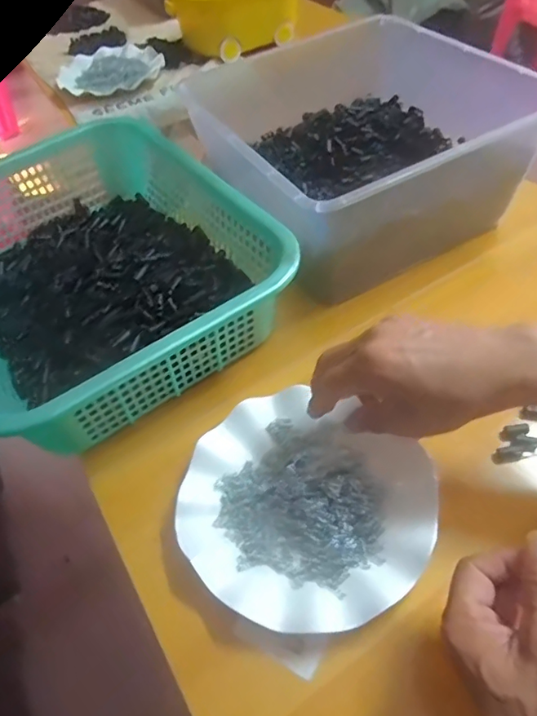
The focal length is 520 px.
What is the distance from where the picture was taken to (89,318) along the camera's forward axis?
1.629 ft

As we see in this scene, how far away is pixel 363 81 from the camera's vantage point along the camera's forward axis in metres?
0.67

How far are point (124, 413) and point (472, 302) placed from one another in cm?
40.1

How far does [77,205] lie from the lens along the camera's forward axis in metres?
0.64

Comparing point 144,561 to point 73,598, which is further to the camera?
point 73,598

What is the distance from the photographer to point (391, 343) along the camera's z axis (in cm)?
32.8

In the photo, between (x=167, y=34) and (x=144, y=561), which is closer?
(x=144, y=561)

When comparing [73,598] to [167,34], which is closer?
[73,598]

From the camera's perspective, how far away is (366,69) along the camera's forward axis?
66.3 centimetres

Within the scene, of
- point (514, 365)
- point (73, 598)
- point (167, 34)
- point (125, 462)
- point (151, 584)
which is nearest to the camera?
point (514, 365)

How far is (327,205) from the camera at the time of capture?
1.339 ft

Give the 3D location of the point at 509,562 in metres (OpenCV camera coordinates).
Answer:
(0.138, 0.117, 0.296)

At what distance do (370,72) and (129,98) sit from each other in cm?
41.8

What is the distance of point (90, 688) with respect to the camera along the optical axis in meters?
0.80

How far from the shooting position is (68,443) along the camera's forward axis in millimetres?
419

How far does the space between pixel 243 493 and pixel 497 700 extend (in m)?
0.20

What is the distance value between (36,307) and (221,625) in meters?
0.37

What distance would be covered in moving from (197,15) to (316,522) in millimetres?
871

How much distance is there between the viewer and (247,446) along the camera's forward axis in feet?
1.39

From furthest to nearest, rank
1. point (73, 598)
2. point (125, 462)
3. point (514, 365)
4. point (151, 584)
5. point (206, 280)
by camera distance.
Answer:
point (73, 598) > point (206, 280) > point (125, 462) > point (151, 584) > point (514, 365)

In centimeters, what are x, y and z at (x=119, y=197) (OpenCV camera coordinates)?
(-19.2, -20.7, 66.9)

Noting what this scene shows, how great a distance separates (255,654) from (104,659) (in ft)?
2.06

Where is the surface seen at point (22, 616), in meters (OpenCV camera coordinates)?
(-0.388, 0.407, 0.817)
